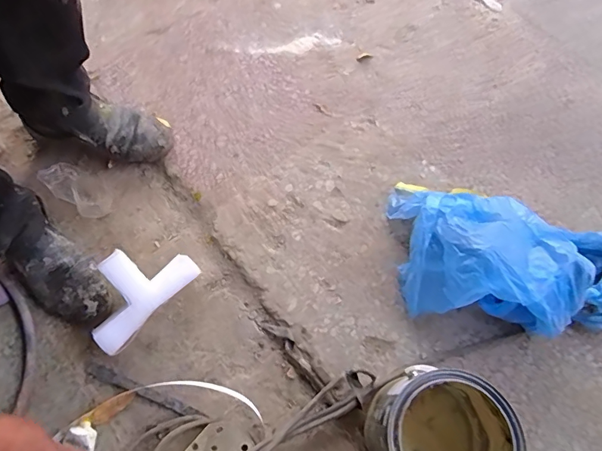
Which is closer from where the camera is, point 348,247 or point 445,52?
point 348,247

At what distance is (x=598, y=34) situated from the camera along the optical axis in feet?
2.905

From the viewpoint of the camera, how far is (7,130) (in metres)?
0.806

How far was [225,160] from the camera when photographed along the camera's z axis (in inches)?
31.09

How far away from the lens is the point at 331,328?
67.6cm

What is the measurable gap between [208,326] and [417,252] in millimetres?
347

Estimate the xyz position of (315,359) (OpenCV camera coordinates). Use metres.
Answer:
(0.022, 0.205, 0.662)

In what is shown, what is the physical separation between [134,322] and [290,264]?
0.258 meters

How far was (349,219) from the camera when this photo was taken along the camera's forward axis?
746 millimetres

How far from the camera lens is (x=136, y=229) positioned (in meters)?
0.740

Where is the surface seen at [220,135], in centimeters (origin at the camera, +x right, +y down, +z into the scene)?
(-15.5, -17.1, 81.0)

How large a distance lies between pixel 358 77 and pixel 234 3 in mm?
341

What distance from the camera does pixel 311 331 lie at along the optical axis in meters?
0.675

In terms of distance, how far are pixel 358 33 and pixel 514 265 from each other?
57.4cm

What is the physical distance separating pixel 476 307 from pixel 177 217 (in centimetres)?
51.7

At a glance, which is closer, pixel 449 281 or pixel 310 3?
pixel 449 281

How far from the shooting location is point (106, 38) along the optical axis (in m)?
0.884

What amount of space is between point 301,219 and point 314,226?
1.06 inches

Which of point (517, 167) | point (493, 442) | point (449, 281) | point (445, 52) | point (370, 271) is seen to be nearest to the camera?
point (493, 442)

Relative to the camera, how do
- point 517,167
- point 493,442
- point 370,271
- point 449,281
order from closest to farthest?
point 493,442
point 449,281
point 370,271
point 517,167

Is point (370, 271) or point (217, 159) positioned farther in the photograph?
point (217, 159)

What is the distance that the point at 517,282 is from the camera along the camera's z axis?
571 millimetres

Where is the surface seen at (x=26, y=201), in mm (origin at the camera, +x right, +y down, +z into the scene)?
(-410, -36, 621)
